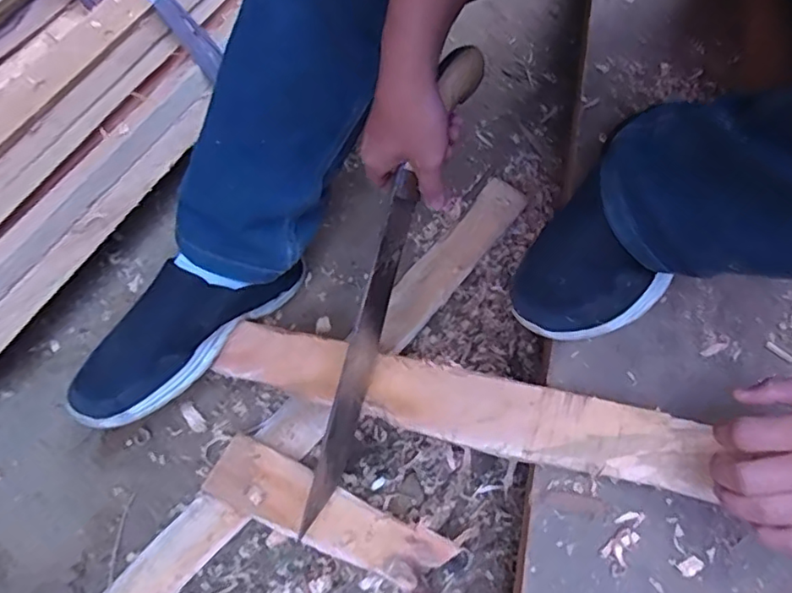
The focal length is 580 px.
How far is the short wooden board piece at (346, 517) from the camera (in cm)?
58.4
